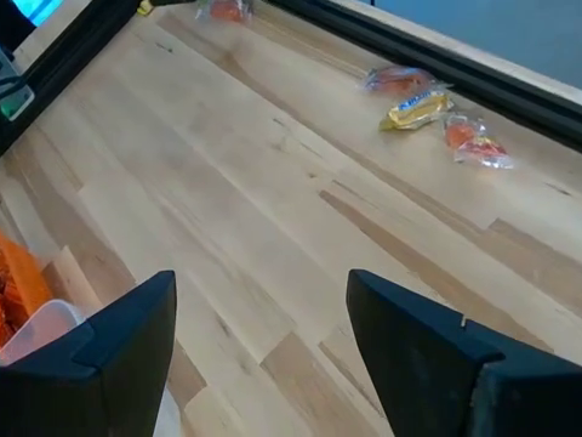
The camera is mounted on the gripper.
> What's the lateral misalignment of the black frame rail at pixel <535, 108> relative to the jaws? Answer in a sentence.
Centering the tool tip on the black frame rail at pixel <535, 108> calls for a sideways translation of 21.0 centimetres to the right.
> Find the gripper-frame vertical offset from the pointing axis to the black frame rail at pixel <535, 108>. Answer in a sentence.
In the gripper's frame, the black frame rail at pixel <535, 108> sits relative to its pointing line, up or down, at 3.1 centimetres up.
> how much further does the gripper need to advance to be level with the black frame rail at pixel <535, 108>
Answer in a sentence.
The approach-axis offset between the TCP and the black frame rail at pixel <535, 108> is 20.2 centimetres.
